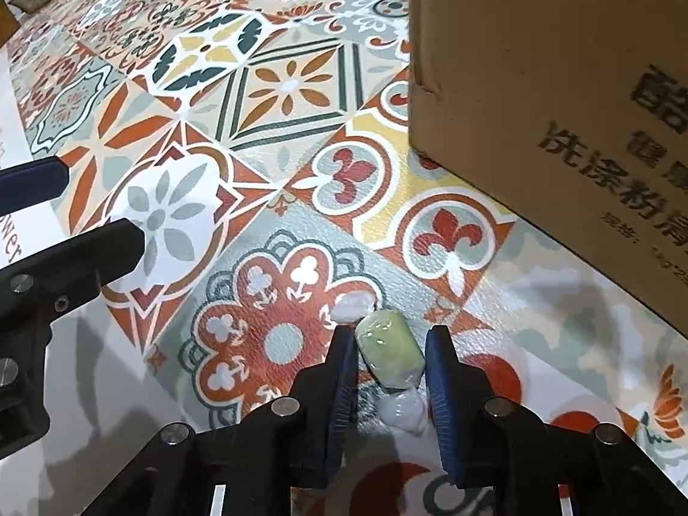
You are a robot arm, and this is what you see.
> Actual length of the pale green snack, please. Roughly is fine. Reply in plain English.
I'd say 3 cm.
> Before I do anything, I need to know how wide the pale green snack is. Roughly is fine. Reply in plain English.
Around 2 cm across.
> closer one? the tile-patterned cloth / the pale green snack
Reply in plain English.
The pale green snack, it seems.
